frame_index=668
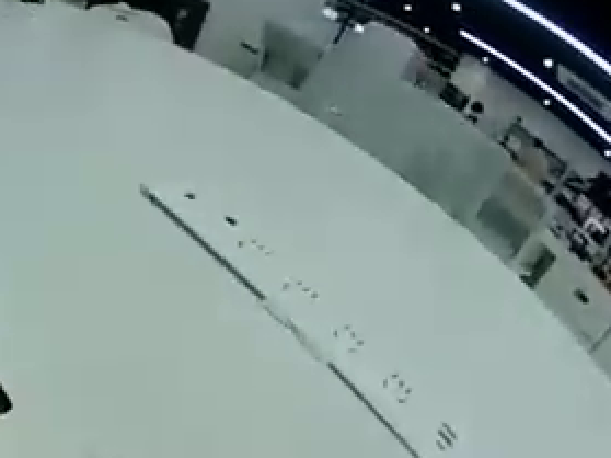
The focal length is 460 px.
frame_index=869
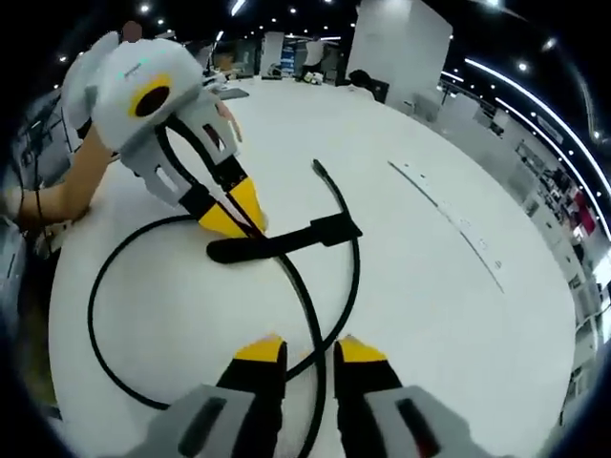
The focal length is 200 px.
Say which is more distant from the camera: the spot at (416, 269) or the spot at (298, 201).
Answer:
spot at (298, 201)
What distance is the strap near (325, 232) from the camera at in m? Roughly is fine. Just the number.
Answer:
0.19
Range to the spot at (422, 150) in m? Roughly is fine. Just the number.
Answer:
0.42
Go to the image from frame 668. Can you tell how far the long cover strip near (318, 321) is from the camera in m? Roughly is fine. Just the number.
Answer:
0.28
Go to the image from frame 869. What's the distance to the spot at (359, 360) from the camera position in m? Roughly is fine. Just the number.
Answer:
0.08
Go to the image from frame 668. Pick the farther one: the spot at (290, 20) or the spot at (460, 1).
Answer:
spot at (460, 1)
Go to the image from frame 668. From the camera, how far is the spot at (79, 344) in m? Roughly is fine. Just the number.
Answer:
0.17
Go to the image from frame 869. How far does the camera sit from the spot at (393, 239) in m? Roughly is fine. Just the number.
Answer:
0.20
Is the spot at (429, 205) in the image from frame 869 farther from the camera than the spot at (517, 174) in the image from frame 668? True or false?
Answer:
False
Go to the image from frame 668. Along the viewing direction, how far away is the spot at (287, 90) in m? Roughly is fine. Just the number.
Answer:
2.51
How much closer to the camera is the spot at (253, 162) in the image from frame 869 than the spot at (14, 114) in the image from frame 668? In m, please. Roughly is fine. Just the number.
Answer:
0.07
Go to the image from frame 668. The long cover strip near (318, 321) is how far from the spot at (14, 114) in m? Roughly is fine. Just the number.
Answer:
0.30
